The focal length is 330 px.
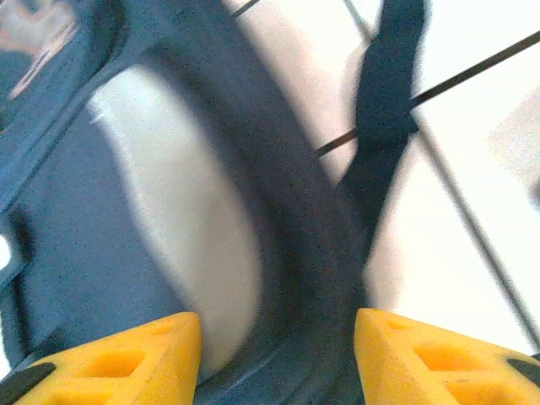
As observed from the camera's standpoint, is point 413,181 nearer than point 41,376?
No

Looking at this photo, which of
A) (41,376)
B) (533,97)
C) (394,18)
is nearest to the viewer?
(41,376)

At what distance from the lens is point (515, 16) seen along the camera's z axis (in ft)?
0.410

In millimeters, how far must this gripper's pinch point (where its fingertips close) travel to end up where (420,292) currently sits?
62

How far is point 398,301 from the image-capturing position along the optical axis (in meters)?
0.126

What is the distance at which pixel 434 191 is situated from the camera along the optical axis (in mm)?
127

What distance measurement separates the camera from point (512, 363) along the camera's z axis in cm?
6.1

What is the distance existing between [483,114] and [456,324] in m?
0.078

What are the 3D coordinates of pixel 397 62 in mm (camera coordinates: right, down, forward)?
(55, -62, 142)

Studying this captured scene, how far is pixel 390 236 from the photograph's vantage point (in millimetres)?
132

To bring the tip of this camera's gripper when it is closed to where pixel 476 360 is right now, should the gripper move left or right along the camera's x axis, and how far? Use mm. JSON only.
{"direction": "right", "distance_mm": 37}

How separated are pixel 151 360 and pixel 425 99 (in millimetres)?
133

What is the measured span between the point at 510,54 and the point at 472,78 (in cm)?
1.4

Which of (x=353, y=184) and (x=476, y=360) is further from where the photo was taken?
(x=353, y=184)

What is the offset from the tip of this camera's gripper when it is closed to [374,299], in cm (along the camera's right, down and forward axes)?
(3.9, 0.2, 3.7)

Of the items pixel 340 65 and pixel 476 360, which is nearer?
pixel 476 360

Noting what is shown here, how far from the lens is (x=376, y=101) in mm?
143

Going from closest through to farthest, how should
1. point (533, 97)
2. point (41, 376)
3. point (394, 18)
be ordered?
point (41, 376), point (533, 97), point (394, 18)

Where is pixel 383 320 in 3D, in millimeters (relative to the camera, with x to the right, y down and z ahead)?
(28, 28, 81)

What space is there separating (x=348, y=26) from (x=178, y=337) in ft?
0.494

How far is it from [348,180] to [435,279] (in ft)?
0.169

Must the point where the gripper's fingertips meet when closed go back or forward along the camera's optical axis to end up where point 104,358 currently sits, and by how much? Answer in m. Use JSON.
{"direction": "back", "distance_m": 0.023}

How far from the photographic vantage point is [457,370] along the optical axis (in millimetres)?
69

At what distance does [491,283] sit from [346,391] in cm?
6.3

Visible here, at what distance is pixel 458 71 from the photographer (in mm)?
130

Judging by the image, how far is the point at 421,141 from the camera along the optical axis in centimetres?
13.2

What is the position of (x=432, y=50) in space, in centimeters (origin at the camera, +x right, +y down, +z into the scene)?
(6.7, -6.4, 13.6)
